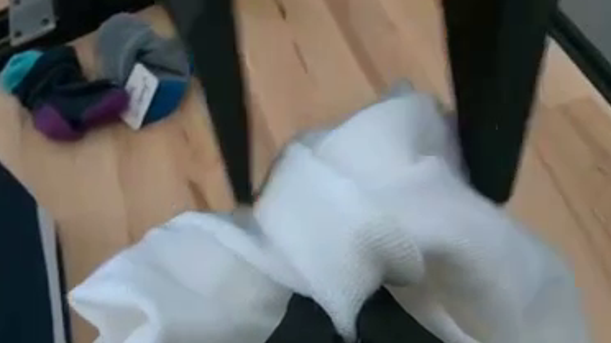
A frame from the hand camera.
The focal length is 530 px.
[request] Please tell me the depth of the spot at x=537, y=25 as seen from the camera. In meters, please. Leave out the unit.
[reply] 0.115
[request] which is deeper the spot at x=137, y=5 or the spot at x=357, y=89
[reply] spot at x=137, y=5
[request] Of the spot at x=306, y=51 and the spot at x=197, y=51, which sits deeper in the scene?
[reply] spot at x=306, y=51
[request] Calculate the distance from the spot at x=306, y=51 to the spot at x=537, y=25. In meters, please. Leave out the unit.
[reply] 0.373
[request] Find the distance between the spot at x=373, y=2 and the camera. In meters, please. Leave out the unit.
[reply] 0.493
